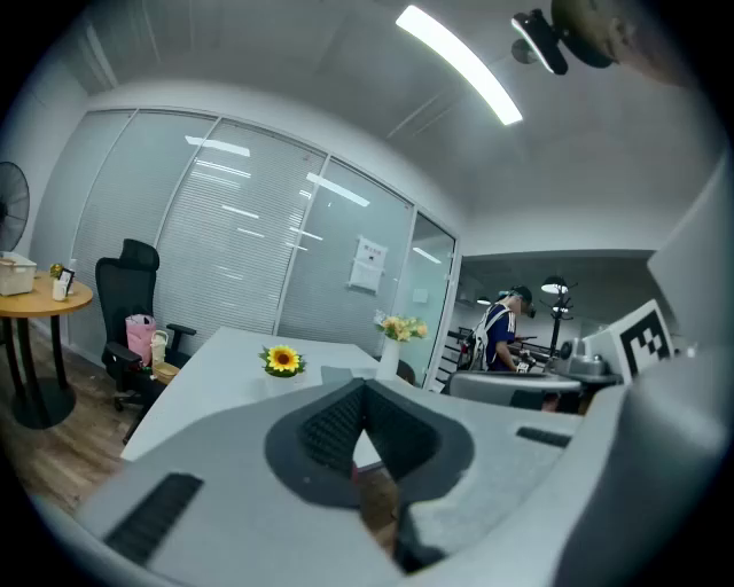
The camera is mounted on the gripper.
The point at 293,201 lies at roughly 1.304 m from the camera.
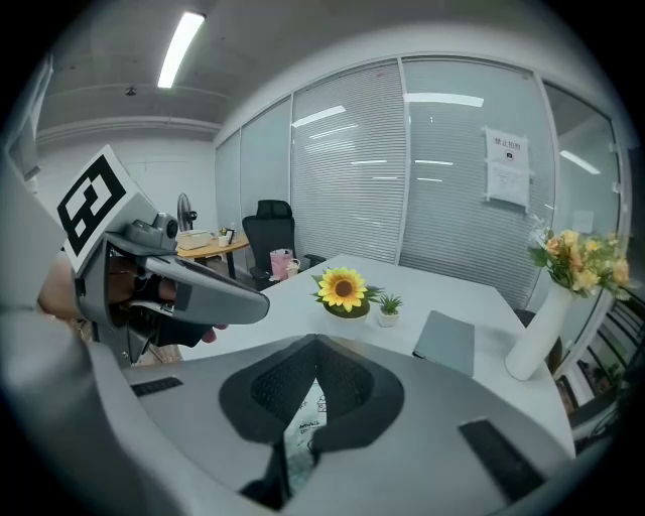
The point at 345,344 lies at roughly 0.095 m from the camera.
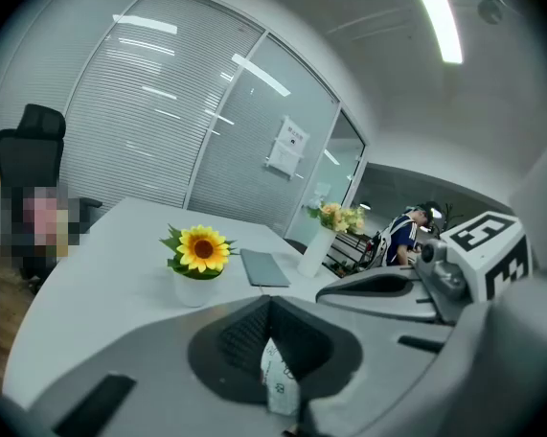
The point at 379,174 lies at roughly 2.413 m from the camera.
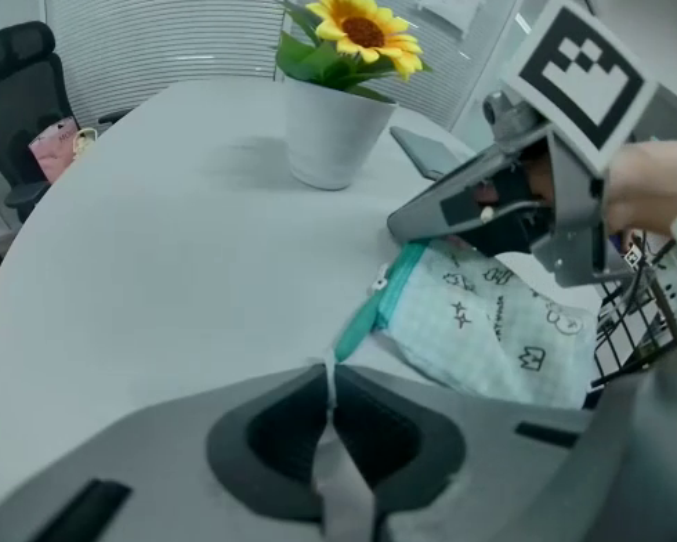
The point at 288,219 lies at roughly 0.172 m from the camera.
